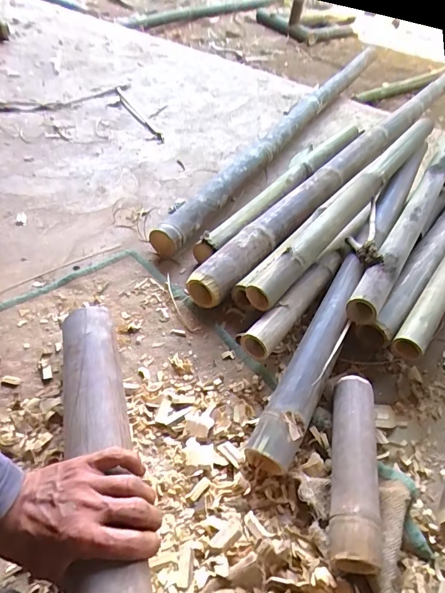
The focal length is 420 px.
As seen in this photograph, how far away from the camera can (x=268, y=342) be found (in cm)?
58.1

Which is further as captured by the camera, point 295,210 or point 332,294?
point 295,210

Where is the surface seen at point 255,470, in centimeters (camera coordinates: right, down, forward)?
(4.1, 21.7, 51.7)

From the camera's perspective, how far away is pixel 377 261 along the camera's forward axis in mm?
647

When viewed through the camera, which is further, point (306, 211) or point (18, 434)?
point (306, 211)

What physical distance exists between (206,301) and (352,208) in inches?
12.33

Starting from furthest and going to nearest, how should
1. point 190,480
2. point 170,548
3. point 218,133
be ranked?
point 218,133
point 190,480
point 170,548

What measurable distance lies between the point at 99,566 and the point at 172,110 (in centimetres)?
113.0

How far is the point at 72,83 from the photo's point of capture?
1314mm

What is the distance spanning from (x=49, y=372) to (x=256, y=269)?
36.6cm

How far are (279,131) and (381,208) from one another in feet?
1.252

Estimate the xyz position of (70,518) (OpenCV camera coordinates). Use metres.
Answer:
(-0.131, 0.191, 0.358)

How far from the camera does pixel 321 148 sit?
1.017 meters

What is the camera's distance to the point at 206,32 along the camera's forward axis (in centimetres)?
216.1

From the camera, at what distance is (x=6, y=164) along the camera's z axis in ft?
3.024

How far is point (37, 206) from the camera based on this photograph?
33.19 inches

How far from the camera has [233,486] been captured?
1.640 feet

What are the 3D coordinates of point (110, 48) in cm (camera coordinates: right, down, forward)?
(-38.0, -84.5, 141.9)

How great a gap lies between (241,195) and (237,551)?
2.282ft

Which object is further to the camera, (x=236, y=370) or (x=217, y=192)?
(x=217, y=192)

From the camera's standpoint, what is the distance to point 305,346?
0.588 metres

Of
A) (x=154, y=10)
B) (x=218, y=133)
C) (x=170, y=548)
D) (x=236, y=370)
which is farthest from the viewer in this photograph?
(x=154, y=10)

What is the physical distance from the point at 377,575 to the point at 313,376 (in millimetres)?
221
